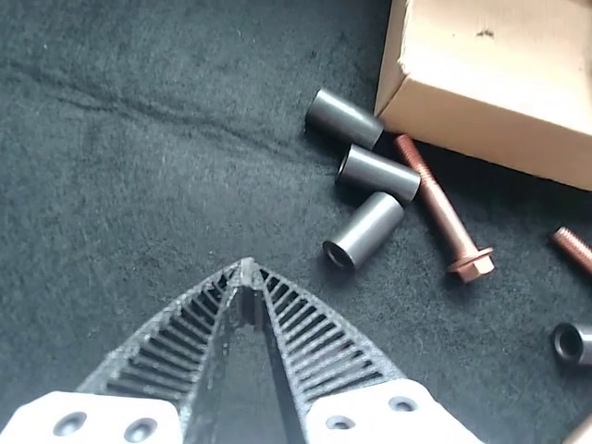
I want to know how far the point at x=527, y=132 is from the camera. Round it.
0.18 metres.
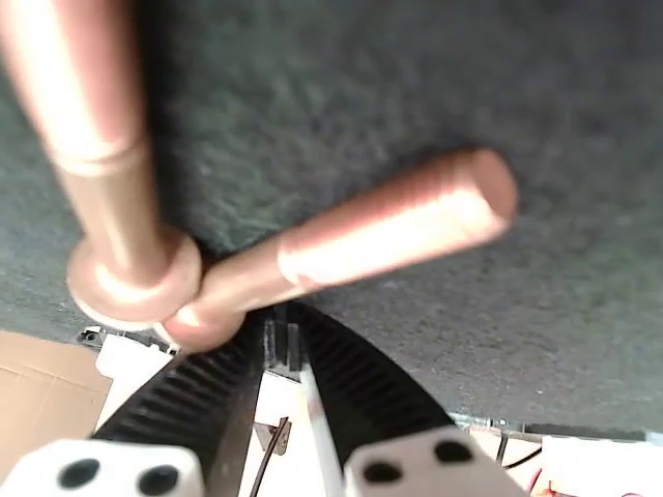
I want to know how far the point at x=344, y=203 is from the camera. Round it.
0.07 metres.
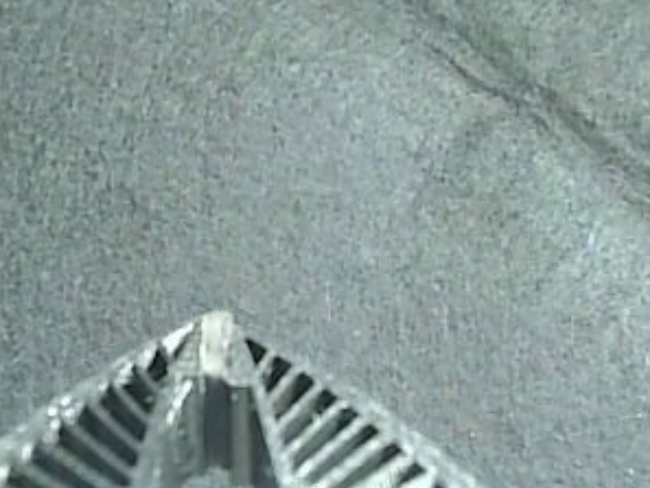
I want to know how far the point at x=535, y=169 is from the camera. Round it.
0.19 metres.
